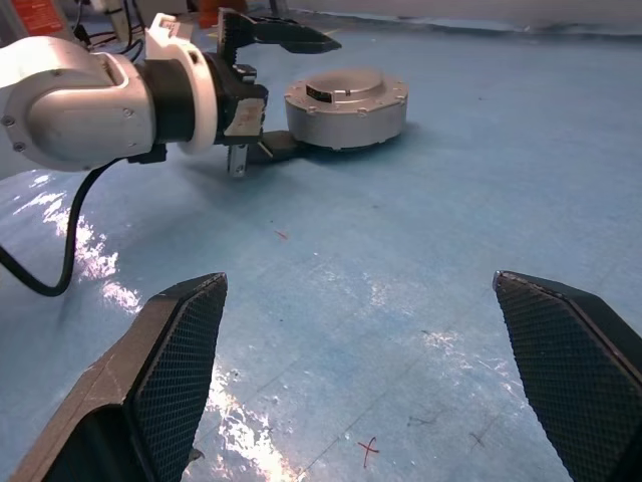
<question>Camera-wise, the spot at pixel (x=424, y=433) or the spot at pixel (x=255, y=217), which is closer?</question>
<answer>The spot at pixel (x=424, y=433), it seems.</answer>
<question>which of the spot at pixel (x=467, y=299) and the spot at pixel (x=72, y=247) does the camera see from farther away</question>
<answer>the spot at pixel (x=72, y=247)</answer>
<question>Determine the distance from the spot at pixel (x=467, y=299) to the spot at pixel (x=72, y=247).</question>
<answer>roughly 9.5 in</answer>
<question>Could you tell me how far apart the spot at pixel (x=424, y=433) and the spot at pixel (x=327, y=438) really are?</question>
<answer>Best guess: 1.5 in.</answer>
